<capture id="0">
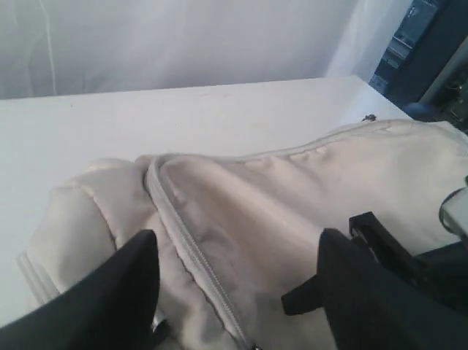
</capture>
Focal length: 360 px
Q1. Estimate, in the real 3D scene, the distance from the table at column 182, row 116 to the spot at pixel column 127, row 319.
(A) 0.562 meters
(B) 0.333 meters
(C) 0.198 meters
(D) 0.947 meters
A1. (A) 0.562 meters

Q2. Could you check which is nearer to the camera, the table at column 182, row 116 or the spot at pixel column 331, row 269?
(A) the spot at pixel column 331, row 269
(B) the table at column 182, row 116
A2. (A) the spot at pixel column 331, row 269

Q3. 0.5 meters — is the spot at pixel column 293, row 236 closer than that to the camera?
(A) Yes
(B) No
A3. (A) Yes

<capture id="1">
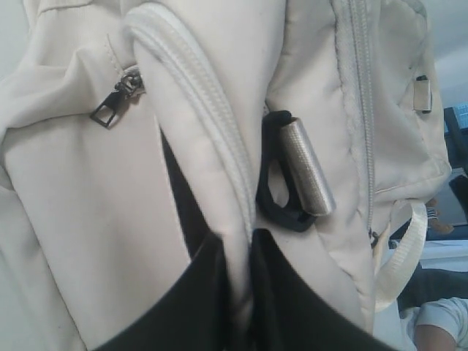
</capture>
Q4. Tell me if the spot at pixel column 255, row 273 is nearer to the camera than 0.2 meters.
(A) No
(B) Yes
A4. (B) Yes

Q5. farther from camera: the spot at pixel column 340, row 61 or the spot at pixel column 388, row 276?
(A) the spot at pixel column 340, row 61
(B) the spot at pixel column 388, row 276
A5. (B) the spot at pixel column 388, row 276

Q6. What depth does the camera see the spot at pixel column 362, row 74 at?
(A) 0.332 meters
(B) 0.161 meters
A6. (B) 0.161 meters

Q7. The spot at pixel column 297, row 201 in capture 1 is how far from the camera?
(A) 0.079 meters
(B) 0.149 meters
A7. (B) 0.149 meters

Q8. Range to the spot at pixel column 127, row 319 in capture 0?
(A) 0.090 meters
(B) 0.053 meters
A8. (A) 0.090 meters

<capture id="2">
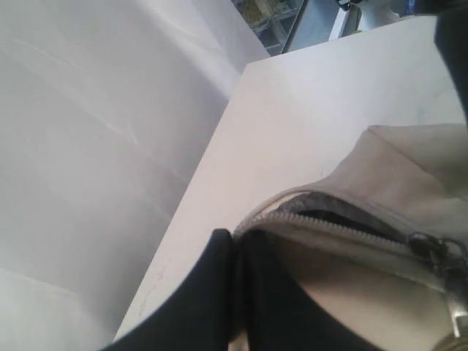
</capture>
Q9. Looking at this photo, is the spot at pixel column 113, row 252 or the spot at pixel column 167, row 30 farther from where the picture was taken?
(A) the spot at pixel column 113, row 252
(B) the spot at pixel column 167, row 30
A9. (B) the spot at pixel column 167, row 30

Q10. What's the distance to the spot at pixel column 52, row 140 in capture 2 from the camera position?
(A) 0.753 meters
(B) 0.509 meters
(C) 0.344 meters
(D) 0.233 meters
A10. (B) 0.509 meters

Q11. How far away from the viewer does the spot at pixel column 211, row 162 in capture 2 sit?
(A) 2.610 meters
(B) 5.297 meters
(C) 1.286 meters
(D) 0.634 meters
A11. (D) 0.634 meters

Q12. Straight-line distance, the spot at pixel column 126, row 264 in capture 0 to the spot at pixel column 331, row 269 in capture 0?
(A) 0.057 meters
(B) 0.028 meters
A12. (A) 0.057 meters

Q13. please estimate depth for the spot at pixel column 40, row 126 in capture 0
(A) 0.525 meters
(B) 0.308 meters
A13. (A) 0.525 meters

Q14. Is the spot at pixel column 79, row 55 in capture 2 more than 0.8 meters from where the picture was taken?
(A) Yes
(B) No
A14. (B) No

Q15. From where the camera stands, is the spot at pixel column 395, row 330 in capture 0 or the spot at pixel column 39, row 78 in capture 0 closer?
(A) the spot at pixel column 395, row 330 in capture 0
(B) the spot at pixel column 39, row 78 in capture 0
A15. (A) the spot at pixel column 395, row 330 in capture 0

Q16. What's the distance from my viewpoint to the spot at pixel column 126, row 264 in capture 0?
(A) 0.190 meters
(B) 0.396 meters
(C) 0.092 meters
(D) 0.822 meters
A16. (C) 0.092 meters

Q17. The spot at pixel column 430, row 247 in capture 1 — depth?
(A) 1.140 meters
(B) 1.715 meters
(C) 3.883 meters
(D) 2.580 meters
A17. (B) 1.715 meters

